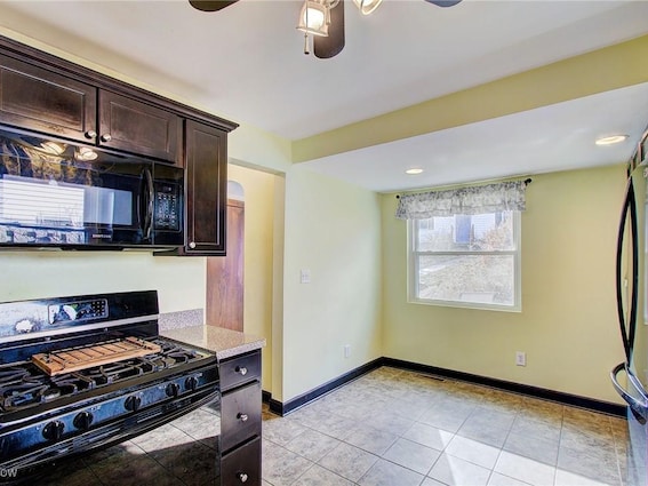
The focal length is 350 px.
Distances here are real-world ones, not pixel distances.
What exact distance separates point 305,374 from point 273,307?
69 centimetres

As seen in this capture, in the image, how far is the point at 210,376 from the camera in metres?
1.63

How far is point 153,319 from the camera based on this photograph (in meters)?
2.03

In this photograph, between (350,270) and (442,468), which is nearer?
(442,468)

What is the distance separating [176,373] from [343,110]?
6.14ft

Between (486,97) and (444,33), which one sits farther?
(486,97)

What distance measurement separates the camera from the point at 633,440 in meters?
1.90

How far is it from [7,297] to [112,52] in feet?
4.09

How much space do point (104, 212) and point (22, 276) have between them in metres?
0.47

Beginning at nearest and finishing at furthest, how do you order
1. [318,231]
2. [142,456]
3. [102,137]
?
[142,456]
[102,137]
[318,231]

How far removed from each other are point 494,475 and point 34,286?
275 cm

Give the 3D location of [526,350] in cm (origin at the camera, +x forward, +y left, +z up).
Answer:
(337, -192, -102)

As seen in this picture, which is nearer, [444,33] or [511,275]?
[444,33]

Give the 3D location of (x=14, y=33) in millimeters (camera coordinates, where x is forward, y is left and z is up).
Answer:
(1570, 1397, 943)

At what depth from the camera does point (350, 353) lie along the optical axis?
147 inches

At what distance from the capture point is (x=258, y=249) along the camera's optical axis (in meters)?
3.39

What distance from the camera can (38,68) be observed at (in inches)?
56.6

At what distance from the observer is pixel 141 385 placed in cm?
137

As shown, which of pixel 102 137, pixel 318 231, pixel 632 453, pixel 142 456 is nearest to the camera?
pixel 142 456

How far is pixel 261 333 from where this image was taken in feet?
11.0

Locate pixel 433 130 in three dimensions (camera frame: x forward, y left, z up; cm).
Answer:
(223, -69, 71)

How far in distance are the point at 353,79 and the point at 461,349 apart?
2.97 m

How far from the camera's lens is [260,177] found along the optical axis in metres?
3.40
